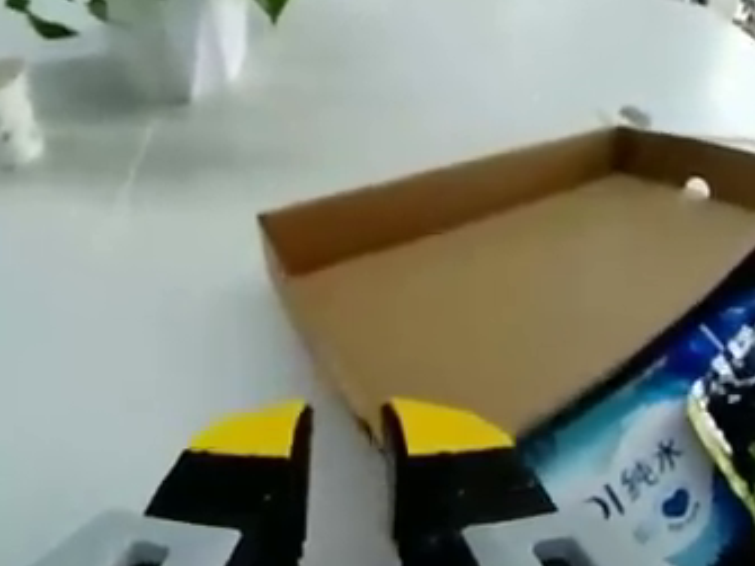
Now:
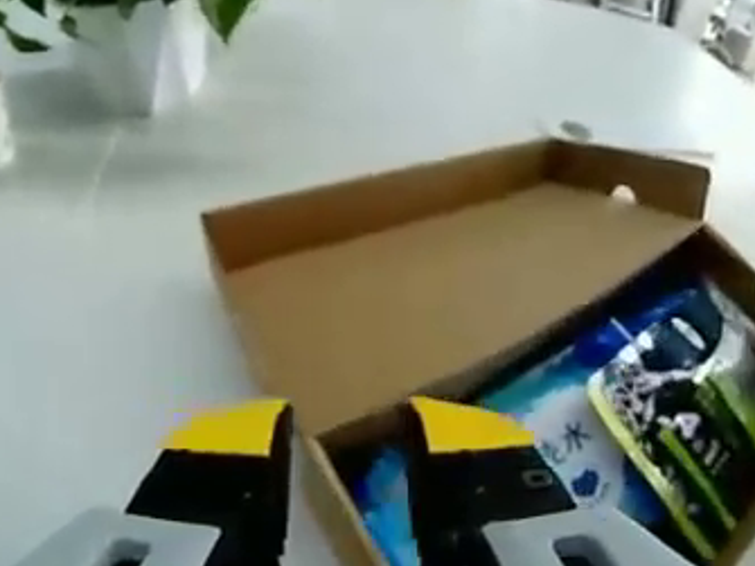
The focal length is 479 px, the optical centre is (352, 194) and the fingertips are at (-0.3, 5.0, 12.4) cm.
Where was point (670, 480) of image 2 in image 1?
out of view
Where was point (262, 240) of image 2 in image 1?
[327, 241]
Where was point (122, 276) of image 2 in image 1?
[165, 278]
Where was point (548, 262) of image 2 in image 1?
[634, 264]
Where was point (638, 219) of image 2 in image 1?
[715, 215]
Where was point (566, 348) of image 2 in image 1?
[659, 359]
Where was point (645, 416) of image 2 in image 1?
[736, 429]
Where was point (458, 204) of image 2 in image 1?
[528, 197]
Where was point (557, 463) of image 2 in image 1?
[650, 484]
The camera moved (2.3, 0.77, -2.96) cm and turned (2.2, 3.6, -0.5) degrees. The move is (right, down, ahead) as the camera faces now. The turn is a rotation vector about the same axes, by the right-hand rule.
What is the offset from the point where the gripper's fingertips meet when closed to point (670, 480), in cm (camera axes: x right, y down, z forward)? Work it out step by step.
Same point in image 1: out of view, so can't triangulate
Estimated depth ≈ 15.2 cm
Right of the camera ≈ 14.4 cm
Down from the camera ≈ 13.0 cm
From the fingertips = (right, down, depth) − fingertips = (14.4, 13.0, 15.2) − (-0.3, 5.0, 12.4) = (14.7, 8.0, 2.8) cm
Between the fingers? no
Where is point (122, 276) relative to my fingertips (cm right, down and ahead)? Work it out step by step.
Same point in image 1: (165, 278)
Lens distortion: too large to triangulate
Estimated depth ≈ 30.2 cm
Right of the camera ≈ -16.0 cm
Down from the camera ≈ 5.7 cm
From the fingertips = (right, down, depth) − fingertips = (-16.0, 5.7, 30.2) − (-0.3, 5.0, 12.4) = (-15.7, 0.7, 17.8) cm
Between the fingers? no
